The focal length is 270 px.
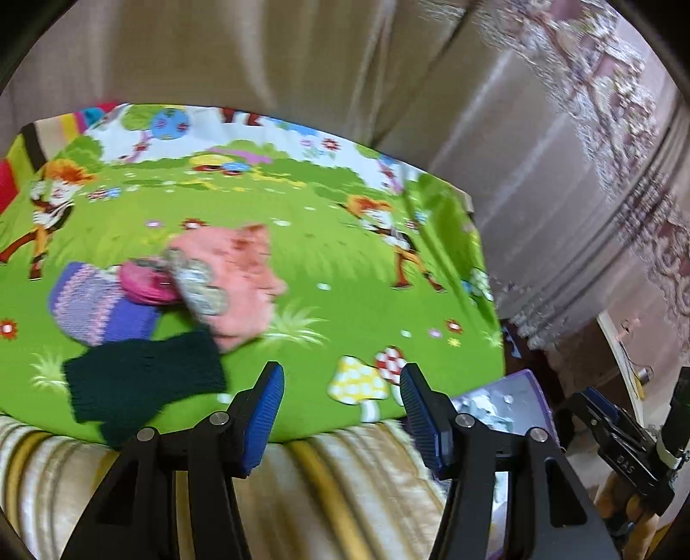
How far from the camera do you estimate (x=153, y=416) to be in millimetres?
159

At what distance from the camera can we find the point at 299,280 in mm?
319

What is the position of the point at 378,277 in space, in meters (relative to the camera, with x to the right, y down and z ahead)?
(0.057, -0.030, 0.385)

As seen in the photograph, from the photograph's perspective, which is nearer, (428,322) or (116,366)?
(116,366)

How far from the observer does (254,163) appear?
0.470 metres

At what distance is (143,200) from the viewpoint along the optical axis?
0.963 ft

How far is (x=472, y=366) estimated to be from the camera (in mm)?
349

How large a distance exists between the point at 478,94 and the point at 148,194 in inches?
28.22

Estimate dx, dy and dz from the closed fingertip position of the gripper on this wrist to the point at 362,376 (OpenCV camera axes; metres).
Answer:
(0.023, 0.048, 0.140)

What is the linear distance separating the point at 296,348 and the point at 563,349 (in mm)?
2008

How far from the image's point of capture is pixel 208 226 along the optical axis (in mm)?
314

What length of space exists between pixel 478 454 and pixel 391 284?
1.099ft

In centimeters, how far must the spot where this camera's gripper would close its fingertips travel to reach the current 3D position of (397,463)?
11.6

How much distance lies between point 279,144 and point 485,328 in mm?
579

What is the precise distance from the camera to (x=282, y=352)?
0.827 ft

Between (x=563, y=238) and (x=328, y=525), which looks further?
(x=563, y=238)

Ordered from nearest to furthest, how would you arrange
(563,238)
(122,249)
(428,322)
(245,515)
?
(245,515) → (122,249) → (428,322) → (563,238)

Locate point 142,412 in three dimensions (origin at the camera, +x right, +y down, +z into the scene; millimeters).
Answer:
(-155, 90, 152)

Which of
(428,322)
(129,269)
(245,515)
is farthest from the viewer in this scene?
(428,322)

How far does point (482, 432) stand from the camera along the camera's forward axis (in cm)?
6.8

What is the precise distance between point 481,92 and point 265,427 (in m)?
0.732

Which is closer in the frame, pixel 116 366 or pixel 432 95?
pixel 116 366

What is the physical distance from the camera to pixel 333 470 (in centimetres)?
15.8

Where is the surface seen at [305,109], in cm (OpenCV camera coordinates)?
(-8.0, -44.0, 50.3)

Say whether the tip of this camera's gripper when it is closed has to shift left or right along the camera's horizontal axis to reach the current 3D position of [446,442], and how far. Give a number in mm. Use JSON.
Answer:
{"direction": "right", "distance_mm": 33}

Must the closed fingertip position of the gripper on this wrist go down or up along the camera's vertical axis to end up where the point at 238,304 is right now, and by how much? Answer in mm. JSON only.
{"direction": "up", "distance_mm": 29}

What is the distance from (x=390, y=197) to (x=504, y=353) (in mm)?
1524
